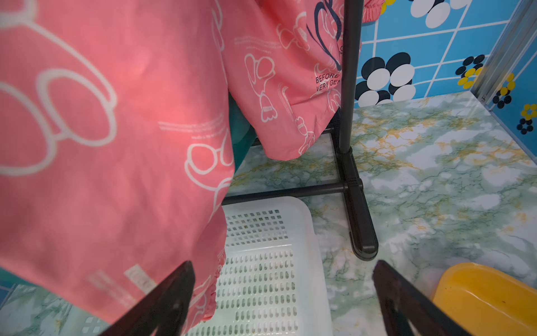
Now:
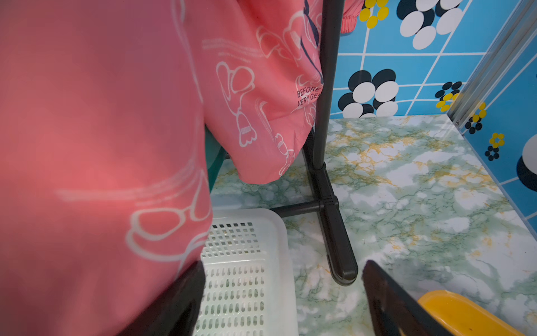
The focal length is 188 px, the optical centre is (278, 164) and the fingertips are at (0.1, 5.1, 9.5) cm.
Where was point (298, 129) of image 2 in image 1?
[319, 113]
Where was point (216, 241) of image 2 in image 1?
[248, 229]
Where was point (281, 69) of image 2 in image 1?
[299, 58]
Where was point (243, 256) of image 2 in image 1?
[273, 243]
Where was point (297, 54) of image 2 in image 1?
[305, 46]
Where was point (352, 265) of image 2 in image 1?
[373, 241]
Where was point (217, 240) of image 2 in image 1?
[248, 228]
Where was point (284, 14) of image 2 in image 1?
[291, 14]
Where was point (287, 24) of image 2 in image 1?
[294, 22]
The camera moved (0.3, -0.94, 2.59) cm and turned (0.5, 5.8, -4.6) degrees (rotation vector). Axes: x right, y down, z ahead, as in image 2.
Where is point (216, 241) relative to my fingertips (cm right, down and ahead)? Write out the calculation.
Same point in image 1: (248, 229)
Lens distortion: small
Corrected for the turn = (248, 229) rotated by (-0.5, -5.8, 4.6) degrees = (223, 229)
Parallax in y = 229 − 241 = -12 px
Pixels from centre = 229 − 164 = 65 px
Depth = (focal length × move down − pixels from centre × move ahead) / parallax = (188 × (-0.94) − 65 × 2.59) / (-12) = (-176.72 − 168.35) / (-12) = -345.07 / (-12) = 28.8 cm
Right of the camera ≈ -9.5 cm
Down from the camera ≈ 11.0 cm
From the fingertips = (right, down, depth) − fingertips = (-9.5, 11.0, 28.8) − (0.1, 5.1, 9.5) = (-9.6, 5.9, 19.3) cm
Between the fingers? no
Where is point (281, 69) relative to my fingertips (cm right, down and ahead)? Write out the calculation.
Same point in image 1: (299, 58)
Lens distortion: small
Corrected for the turn = (299, 58) rotated by (-0.5, -5.8, 4.6) degrees = (288, 62)
Parallax in x = 288 − 281 = 7 px, too small to triangulate
Depth ≈ 18.2 cm
Right of the camera ≈ 0.3 cm
Down from the camera ≈ -8.6 cm
From the fingertips = (right, down, depth) − fingertips = (0.3, -8.6, 18.2) − (0.1, 5.1, 9.5) = (0.2, -13.7, 8.7) cm
Between the fingers? no
